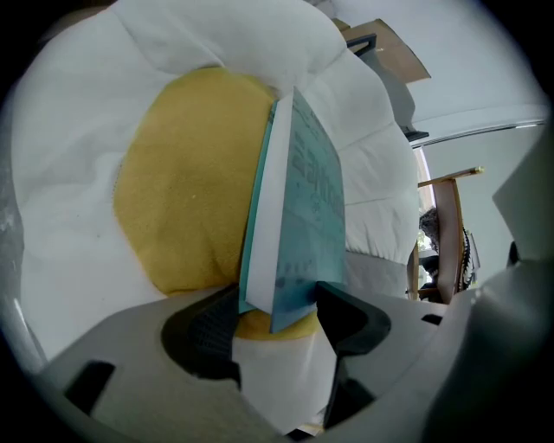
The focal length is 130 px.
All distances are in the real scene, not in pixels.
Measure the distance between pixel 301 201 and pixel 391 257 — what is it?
405 mm

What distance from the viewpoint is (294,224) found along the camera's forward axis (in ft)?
0.290

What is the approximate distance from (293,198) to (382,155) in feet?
1.185

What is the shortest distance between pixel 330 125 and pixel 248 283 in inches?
13.12

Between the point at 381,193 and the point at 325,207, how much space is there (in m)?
0.285

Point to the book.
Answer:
[304, 208]

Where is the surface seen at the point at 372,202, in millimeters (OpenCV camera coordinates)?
(256, -47, 306)

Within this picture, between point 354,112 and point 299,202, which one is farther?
point 354,112

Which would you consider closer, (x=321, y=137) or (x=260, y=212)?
(x=260, y=212)

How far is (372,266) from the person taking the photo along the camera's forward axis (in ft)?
1.012

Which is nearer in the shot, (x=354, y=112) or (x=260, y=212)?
(x=260, y=212)

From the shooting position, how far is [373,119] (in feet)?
0.770

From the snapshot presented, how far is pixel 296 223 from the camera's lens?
89 millimetres

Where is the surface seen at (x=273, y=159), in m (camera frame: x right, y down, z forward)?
(-0.002, -0.044, 0.090)

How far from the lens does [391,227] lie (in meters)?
0.302

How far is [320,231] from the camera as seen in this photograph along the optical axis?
11.8 centimetres

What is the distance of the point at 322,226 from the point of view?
12.2cm

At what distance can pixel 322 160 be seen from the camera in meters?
0.143
